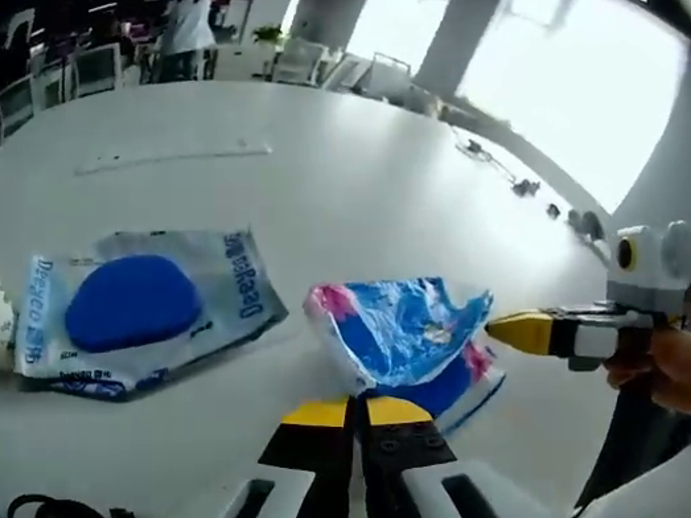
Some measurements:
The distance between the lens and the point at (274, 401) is 15.4cm.
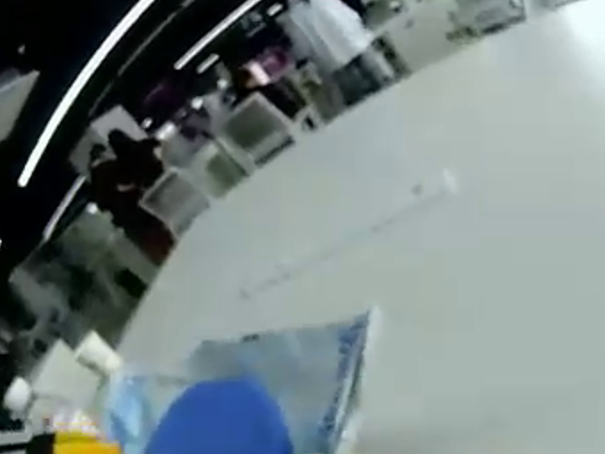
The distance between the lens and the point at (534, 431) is 14.4cm.
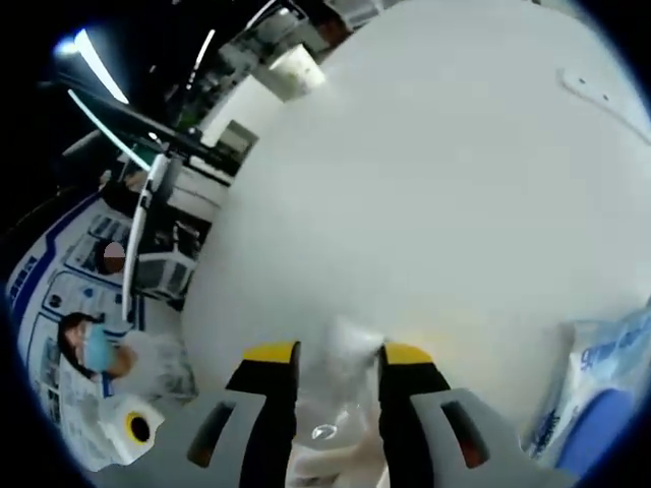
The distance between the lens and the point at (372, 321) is 13.4cm.
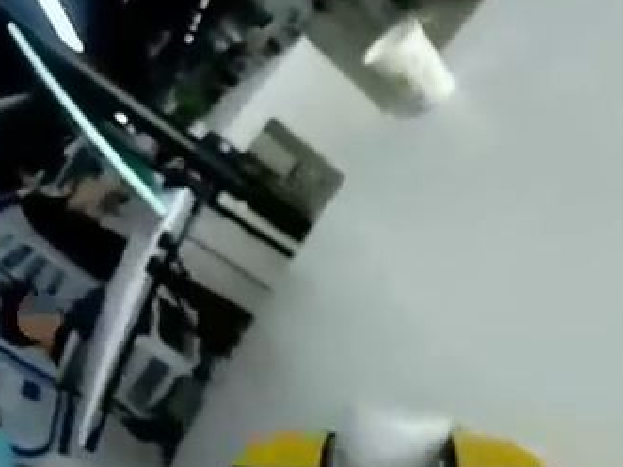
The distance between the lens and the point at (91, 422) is 30.6cm.
